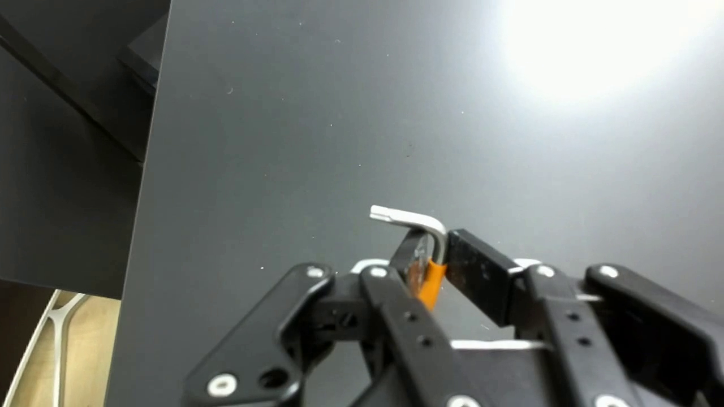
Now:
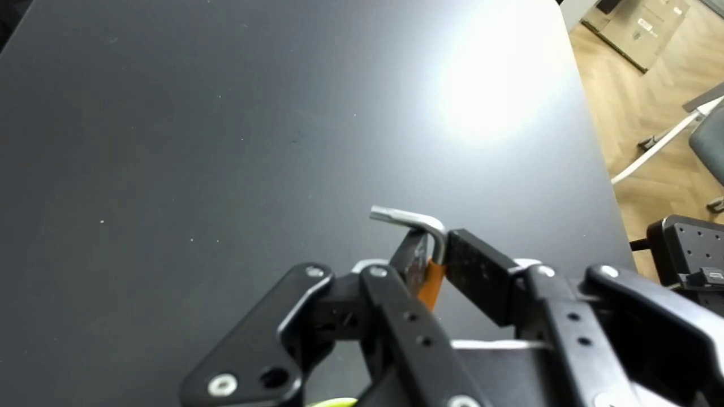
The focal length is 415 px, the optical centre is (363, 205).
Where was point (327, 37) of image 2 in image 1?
[418, 30]
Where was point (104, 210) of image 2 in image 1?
[261, 255]
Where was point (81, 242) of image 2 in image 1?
[251, 288]
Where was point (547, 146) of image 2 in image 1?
[687, 98]
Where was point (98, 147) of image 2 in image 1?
[242, 198]
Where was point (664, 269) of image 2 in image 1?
out of view
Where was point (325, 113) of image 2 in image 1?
[431, 117]
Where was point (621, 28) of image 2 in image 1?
out of view
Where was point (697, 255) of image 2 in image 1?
out of view
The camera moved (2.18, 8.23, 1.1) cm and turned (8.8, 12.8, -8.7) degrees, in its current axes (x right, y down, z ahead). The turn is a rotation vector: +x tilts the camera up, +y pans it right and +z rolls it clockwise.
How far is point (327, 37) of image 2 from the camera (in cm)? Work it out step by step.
In image 1: (418, 30)
Lens distortion: small
Corrected for the turn = (418, 30) rotated by (-8.8, -12.8, 8.7) degrees = (344, 105)
Shift in y = 105 - 37 = 68 px
Pixels from centre = 105 - 205 = -100 px
Depth = (focal length × move down - pixels from centre × move ahead) / shift = (415 × 8.23 - (-100) × 1.1) / 68 = (3415.45 - (-110)) / 68 = 3525.45 / 68 = 51.8 cm
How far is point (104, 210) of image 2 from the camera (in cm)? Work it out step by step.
In image 1: (261, 255)
Lens distortion: small
Corrected for the turn = (261, 255) rotated by (-8.8, -12.8, 8.7) degrees = (138, 303)
Shift in y = 303 - 210 = 93 px
Pixels from centre = 303 - 205 = 98 px
Depth = (focal length × move down - pixels from centre × move ahead) / shift = (415 × 8.23 - 98 × 1.1) / 93 = (3415.45 - 107.8) / 93 = 3307.65 / 93 = 35.6 cm
